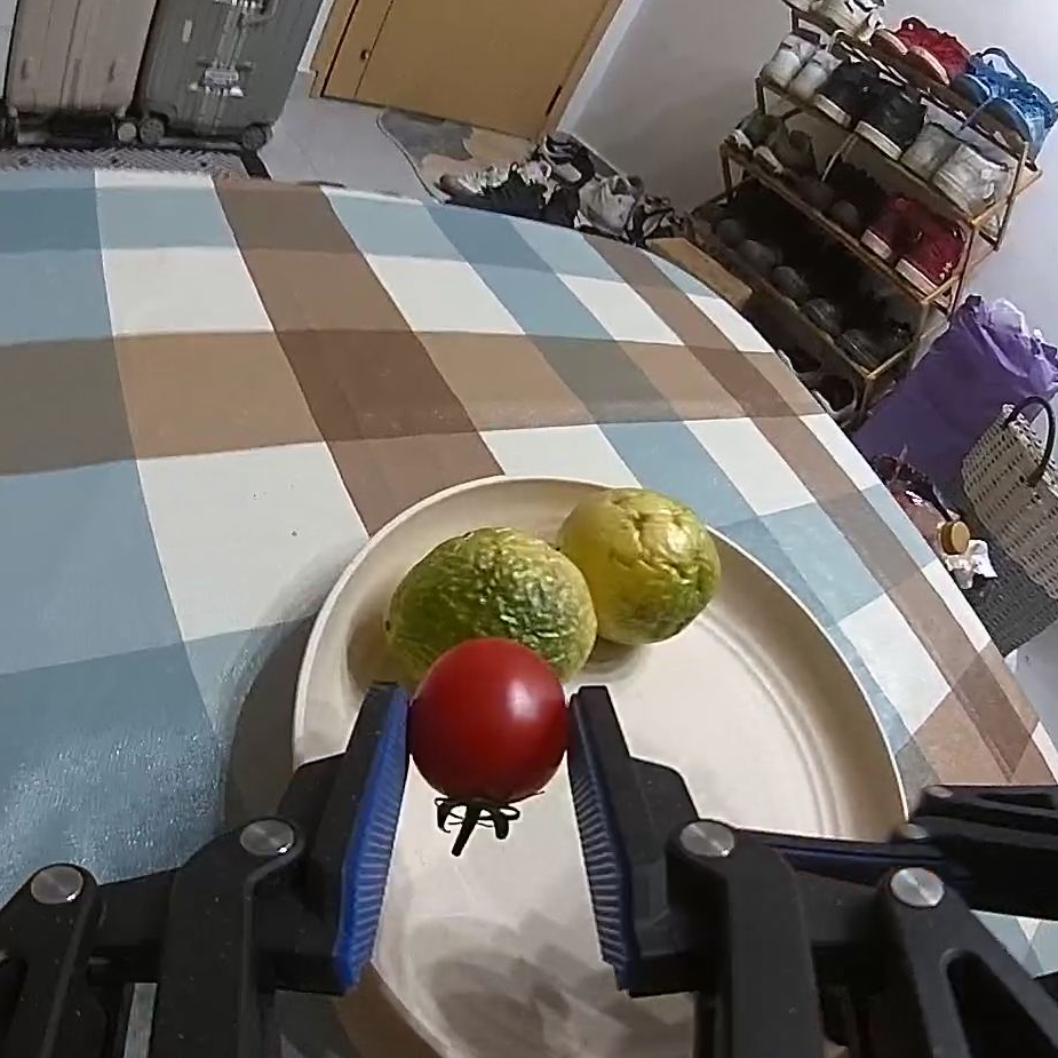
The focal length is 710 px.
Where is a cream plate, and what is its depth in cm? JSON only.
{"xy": [747, 755], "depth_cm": 21.5}
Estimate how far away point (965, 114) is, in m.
1.033
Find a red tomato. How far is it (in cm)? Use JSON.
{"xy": [490, 721], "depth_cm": 11.5}
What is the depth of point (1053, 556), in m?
0.844
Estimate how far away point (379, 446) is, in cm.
24.6
